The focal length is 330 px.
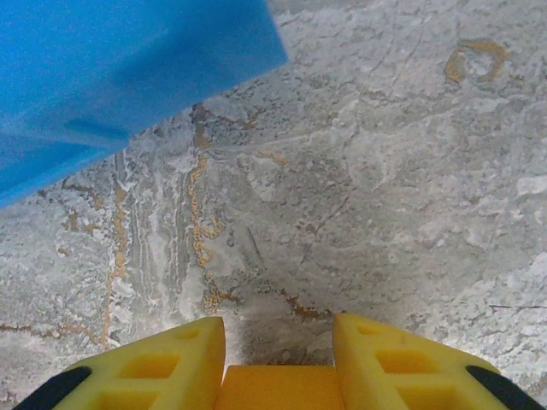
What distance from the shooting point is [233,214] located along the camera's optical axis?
0.100m

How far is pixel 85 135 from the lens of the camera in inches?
2.41

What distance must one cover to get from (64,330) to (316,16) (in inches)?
5.10

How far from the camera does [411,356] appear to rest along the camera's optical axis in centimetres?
7.1

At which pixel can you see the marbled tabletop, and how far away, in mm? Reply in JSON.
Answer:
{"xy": [385, 171], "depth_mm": 92}

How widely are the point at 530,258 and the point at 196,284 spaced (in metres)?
0.096

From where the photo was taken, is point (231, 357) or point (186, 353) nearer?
point (186, 353)

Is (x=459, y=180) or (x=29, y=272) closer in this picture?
(x=459, y=180)

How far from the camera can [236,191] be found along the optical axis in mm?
99

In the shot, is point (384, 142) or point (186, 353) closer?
point (186, 353)

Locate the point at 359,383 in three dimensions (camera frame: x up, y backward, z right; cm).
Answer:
(-3.6, -6.7, 1.7)

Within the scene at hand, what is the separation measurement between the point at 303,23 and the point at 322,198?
4.8cm

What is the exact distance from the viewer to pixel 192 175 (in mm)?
100

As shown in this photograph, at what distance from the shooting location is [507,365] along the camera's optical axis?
9.3 centimetres

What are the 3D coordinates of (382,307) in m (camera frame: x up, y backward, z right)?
(-0.030, -0.097, 0.031)

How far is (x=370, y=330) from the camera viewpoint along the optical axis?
0.080 meters

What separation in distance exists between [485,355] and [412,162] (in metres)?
0.059

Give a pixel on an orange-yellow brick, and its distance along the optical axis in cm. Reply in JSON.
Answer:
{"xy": [282, 389], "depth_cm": 8.8}

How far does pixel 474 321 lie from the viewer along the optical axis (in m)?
0.093
